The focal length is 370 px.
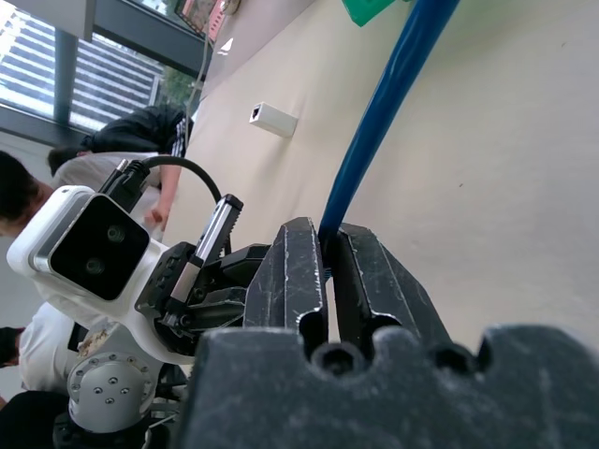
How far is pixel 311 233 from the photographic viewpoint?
0.088 meters

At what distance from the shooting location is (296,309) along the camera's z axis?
64 millimetres

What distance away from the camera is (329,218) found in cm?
8.9

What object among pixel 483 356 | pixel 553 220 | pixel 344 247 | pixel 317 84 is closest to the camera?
pixel 483 356

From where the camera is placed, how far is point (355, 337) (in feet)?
0.225

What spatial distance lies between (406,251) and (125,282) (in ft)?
0.446

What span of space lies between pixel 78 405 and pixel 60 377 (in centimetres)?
99.2

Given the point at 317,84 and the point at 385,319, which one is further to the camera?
the point at 317,84

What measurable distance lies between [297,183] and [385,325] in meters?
0.244

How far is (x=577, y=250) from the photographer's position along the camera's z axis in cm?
11.8

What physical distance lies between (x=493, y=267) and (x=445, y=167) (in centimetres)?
5.5

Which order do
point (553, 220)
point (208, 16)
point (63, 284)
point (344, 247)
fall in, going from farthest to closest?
point (208, 16)
point (63, 284)
point (553, 220)
point (344, 247)

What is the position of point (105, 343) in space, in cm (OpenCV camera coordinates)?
(-12.3, 7.8, 23.8)

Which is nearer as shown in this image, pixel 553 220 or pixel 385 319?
pixel 385 319

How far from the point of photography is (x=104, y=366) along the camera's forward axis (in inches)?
9.53

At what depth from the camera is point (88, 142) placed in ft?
4.295

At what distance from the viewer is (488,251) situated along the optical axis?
145 mm

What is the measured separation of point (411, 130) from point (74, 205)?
171 millimetres

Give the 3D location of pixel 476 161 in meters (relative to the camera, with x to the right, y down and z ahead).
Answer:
(0.080, -0.028, 0.162)

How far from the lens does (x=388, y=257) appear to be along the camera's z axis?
80 mm

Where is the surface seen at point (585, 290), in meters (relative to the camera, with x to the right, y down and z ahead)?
(0.090, 0.021, 0.113)

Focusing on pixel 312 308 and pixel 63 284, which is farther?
pixel 63 284

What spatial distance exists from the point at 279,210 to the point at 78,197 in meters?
0.176
